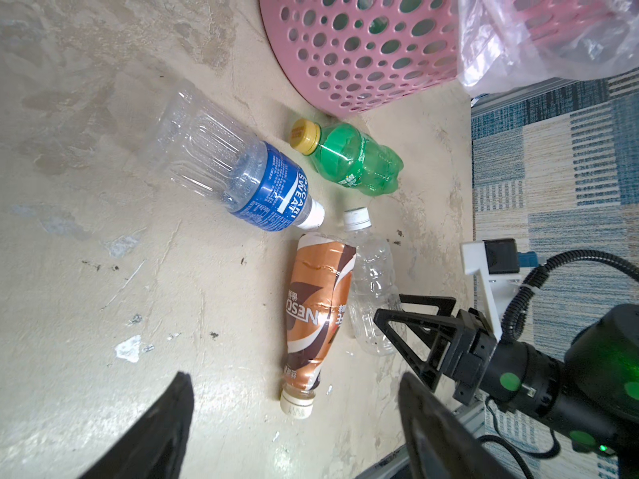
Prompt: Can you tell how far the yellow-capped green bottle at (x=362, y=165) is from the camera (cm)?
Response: 29.0

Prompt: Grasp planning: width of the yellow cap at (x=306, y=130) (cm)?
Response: 3.0

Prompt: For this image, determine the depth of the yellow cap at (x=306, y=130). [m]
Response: 0.259

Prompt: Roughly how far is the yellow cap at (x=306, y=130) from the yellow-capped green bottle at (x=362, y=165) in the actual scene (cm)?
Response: 7.3

